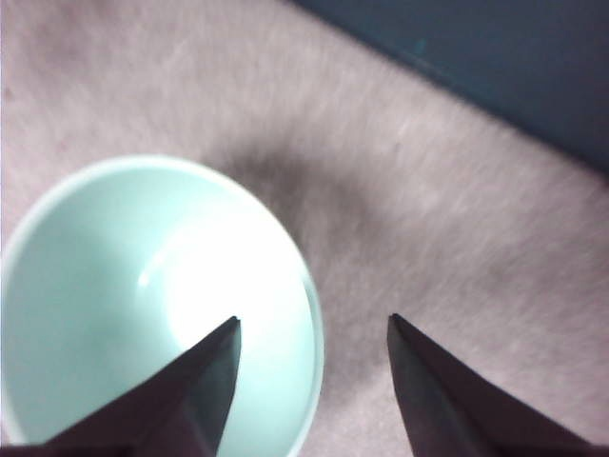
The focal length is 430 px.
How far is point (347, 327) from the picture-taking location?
18.2cm

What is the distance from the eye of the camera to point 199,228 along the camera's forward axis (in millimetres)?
192

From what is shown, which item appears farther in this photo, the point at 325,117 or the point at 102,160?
the point at 102,160

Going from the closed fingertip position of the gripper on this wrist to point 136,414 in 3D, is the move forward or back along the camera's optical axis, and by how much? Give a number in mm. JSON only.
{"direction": "back", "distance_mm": 48}

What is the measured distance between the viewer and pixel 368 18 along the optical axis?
7.00 inches

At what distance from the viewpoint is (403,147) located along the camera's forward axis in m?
0.18

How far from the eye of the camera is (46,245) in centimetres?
15.9

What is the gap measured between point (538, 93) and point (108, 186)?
164 mm

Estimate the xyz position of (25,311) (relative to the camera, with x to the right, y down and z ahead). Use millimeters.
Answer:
(-109, 32, 164)

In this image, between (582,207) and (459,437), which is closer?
(459,437)

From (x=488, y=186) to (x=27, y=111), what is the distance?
22.6 cm

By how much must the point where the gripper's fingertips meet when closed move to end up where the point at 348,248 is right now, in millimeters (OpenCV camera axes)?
(15, -21, 59)

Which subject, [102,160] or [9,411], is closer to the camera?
[9,411]

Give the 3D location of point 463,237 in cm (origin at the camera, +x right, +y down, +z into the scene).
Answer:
(6.1, 0.4, 17.2)

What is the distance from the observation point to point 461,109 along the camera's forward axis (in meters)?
0.17

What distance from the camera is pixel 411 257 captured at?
0.18 meters

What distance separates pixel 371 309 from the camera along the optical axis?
180 mm

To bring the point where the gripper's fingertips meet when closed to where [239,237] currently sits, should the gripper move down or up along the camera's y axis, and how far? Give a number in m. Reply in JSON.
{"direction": "up", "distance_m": 0.025}

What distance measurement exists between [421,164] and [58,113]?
0.18 meters

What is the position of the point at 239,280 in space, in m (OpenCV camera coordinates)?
(-0.033, 0.024, 0.193)

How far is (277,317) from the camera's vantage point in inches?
7.41

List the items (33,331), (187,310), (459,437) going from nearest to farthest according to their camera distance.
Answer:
1. (459,437)
2. (33,331)
3. (187,310)

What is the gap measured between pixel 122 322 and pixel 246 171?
0.09 m

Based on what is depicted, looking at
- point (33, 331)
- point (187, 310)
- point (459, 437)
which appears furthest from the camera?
point (187, 310)

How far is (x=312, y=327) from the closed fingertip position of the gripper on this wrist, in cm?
1.9

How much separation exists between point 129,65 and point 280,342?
0.15 metres

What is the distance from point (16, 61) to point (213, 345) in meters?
0.21
